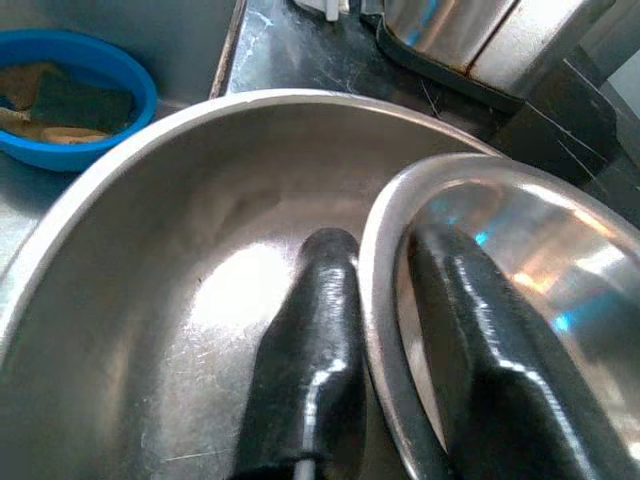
Q: From the point at [38, 161], how far is the point at [343, 321]?
A) 4 cm
B) 9 cm
C) 39 cm
D) 18 cm
A: C
Q: Find out if the point at [235, 392] is farther than 6.1 cm from the camera
A) Yes
B) No
A: A
Q: Can you tell me whether the point at [416, 103] or the point at [135, 460] is closer to the camera?
A) the point at [135, 460]
B) the point at [416, 103]
A: A
Q: Is the gap between the camera and the point at [343, 321] smaller than 10 cm?
A) No
B) Yes
A: B
